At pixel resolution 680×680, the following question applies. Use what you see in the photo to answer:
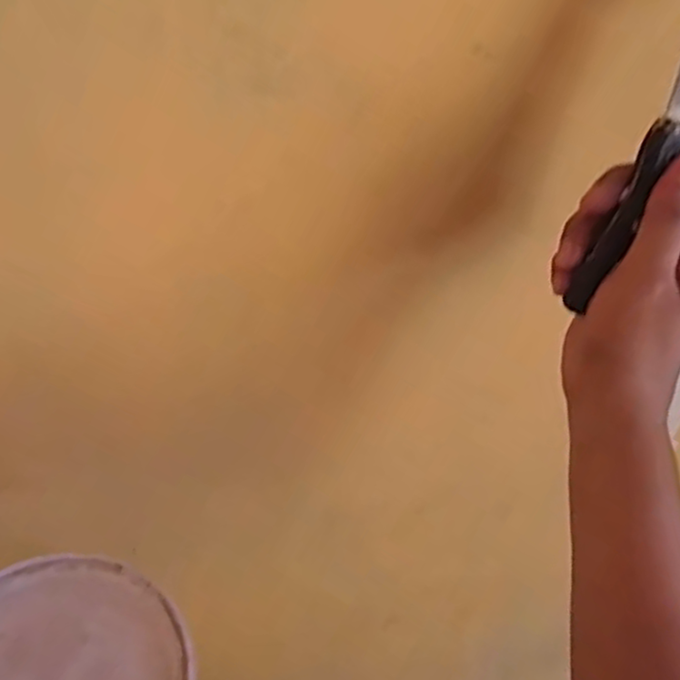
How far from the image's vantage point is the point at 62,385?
19.78 inches

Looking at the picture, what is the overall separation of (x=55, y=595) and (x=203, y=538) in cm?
17.5

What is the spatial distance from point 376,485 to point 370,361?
14.6 centimetres

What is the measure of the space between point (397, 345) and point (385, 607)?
0.375 m

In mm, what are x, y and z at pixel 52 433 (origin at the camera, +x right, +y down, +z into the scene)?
(-229, 74, 513)

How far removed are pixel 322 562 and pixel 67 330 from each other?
0.326m

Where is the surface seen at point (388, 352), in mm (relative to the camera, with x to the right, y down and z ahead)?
(35, 10, 483)

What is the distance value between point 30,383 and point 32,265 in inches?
3.81

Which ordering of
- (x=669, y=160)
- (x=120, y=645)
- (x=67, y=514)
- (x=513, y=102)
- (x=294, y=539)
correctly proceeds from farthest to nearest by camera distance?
(x=294, y=539)
(x=67, y=514)
(x=120, y=645)
(x=513, y=102)
(x=669, y=160)

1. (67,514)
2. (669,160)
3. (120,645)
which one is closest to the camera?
(669,160)

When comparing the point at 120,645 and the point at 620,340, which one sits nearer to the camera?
the point at 620,340

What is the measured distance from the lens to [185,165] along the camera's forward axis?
15.83 inches

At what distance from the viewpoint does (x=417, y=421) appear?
541 mm

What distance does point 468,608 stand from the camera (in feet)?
2.491

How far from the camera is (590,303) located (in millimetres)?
353

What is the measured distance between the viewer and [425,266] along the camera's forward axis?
43.8 cm

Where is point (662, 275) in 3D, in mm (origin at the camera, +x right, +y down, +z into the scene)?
(152, -30, 327)

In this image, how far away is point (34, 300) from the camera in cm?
45.8

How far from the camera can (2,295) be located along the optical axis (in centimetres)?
44.7

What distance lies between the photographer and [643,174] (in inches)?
13.44

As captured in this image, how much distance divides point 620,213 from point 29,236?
355mm

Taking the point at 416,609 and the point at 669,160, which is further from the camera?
the point at 416,609

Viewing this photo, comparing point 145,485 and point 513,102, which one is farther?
point 145,485
